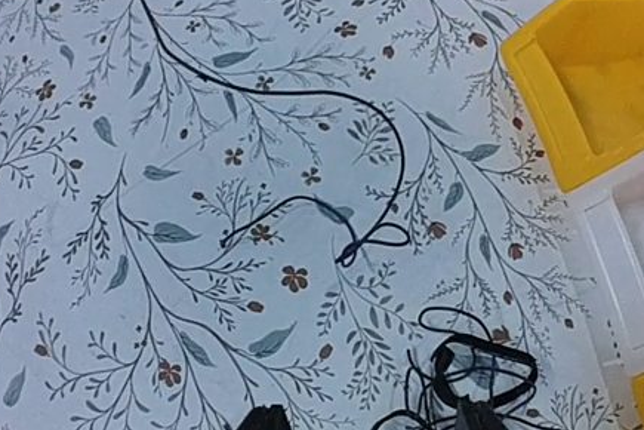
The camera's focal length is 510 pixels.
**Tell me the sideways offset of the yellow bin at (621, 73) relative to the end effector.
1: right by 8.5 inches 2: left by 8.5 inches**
1

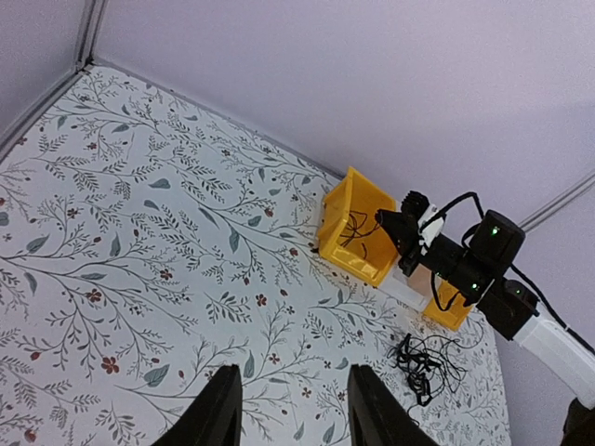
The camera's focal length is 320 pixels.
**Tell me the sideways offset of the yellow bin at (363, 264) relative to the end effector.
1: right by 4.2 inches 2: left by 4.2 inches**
1

